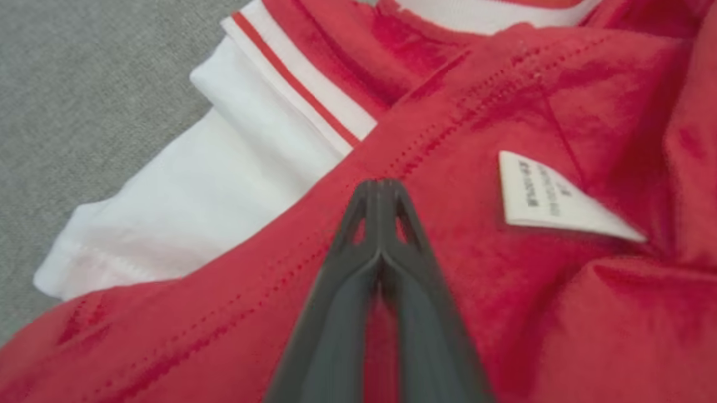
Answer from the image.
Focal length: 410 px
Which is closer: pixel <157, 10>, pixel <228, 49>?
Pixel <228, 49>.
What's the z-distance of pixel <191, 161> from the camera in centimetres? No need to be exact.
Roughly 12 centimeters.
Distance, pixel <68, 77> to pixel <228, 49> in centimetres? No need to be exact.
Roughly 6 centimeters.
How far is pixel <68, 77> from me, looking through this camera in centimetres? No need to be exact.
Roughly 14 centimeters.
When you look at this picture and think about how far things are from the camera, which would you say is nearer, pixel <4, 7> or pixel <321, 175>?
Pixel <321, 175>.
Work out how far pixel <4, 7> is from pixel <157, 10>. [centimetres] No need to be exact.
Roughly 6 centimeters.
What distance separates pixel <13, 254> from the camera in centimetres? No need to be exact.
Roughly 13 centimeters.
